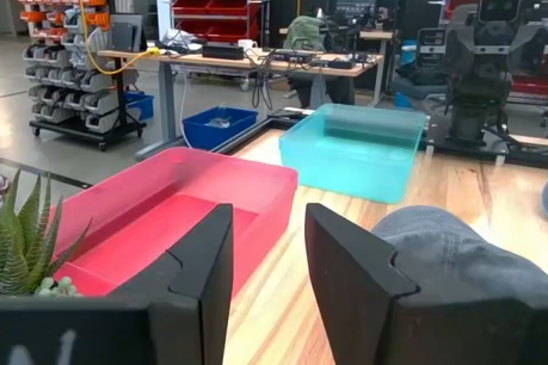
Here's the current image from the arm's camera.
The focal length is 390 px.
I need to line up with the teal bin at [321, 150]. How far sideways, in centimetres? Right by 10.7 centimetres.
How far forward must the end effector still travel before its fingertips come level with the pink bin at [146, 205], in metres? 0.347 metres.
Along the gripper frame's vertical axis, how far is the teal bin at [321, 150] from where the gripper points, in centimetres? Down by 12.1 centimetres.
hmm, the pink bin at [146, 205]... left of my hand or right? Left.
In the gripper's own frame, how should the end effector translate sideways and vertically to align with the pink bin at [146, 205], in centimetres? Left by 12.6 centimetres, down by 17.2 centimetres.
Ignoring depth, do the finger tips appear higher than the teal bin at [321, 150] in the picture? No.
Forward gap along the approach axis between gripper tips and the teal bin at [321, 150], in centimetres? 41.2 centimetres.
